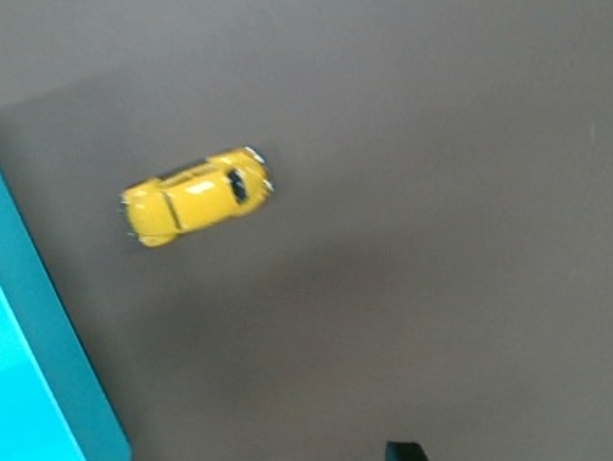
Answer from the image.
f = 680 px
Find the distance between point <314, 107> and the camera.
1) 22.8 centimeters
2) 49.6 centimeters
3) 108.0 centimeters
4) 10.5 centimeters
2
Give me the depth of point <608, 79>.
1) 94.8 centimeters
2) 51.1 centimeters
2
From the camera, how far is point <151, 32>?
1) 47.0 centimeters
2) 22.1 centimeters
1
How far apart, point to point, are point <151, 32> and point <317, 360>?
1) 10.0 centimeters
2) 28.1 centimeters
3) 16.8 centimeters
2
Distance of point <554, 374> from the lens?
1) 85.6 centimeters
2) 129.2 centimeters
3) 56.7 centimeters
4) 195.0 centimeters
3
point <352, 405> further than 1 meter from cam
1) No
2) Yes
1
